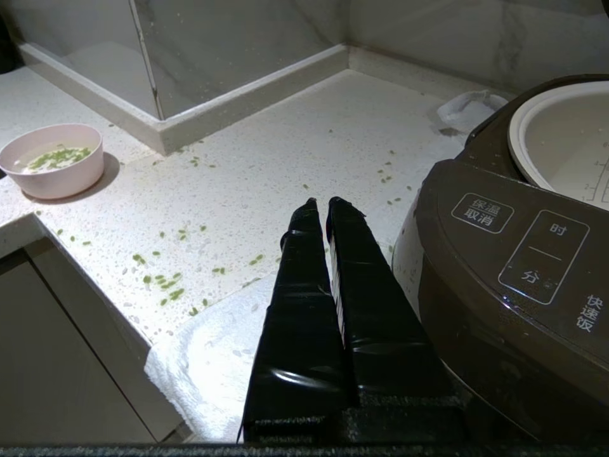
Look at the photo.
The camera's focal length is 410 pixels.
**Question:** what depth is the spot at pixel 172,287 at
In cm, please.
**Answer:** 39.9 centimetres.

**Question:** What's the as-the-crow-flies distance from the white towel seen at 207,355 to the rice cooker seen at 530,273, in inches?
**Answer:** 10.4 inches.

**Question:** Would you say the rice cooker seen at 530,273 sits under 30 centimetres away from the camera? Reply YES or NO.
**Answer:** YES.

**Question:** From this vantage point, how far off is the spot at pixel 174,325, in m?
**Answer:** 0.367 metres.

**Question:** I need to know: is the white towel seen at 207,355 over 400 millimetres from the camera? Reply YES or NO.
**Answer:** NO.

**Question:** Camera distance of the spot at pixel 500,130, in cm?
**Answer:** 30.7 centimetres.

